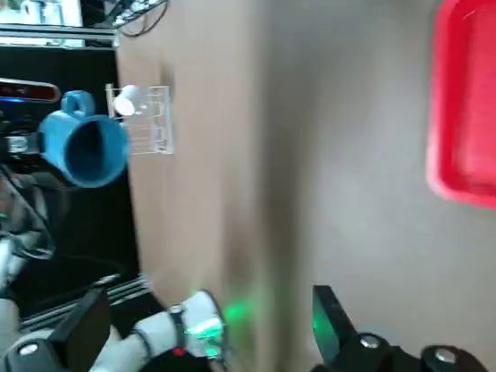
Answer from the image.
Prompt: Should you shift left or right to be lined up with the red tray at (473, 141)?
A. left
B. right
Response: B. right

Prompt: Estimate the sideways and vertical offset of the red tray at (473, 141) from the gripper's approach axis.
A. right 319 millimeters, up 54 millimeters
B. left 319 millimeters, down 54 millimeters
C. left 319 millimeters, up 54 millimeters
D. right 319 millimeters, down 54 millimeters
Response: A. right 319 millimeters, up 54 millimeters

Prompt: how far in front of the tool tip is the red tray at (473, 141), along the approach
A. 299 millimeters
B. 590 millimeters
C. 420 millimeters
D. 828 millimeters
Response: A. 299 millimeters

